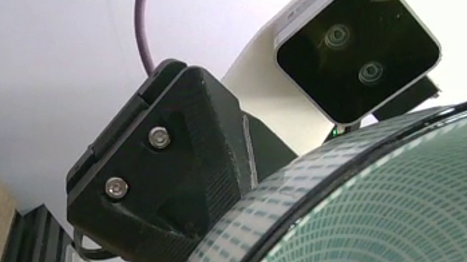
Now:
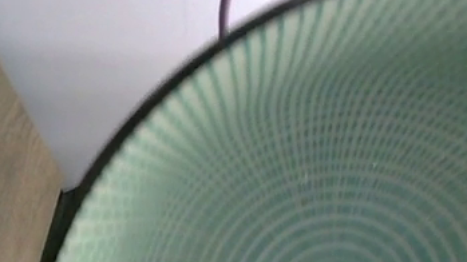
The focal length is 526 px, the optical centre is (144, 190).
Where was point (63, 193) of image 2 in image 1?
[20, 216]
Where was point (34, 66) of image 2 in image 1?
out of view
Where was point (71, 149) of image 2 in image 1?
[22, 171]
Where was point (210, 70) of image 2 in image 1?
moved
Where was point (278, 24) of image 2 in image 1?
moved
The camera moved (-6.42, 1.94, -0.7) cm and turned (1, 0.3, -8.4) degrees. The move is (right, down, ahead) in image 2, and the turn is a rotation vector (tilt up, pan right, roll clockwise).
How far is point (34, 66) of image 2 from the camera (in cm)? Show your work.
Same point in image 1: out of view, so can't triangulate
Depth by eye ~ 66.6 cm
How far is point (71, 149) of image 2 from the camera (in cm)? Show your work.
Same point in image 1: (22, 171)
Lens distortion: small
With the camera's turn undone = (22, 171) rotated by (-1, -0.3, 8.4) degrees = (23, 162)
Shift in x = 23 - 71 = -48 px
Pixels from centre = 23 - 144 = -121 px
Depth = (focal length * move right - pixels from centre * move ahead) / shift = (526 * (-6.42) - (-121) * (-0.7)) / (-48) = (-3376.92 - 84.7) / (-48) = -3461.62 / (-48) = 72.1 cm
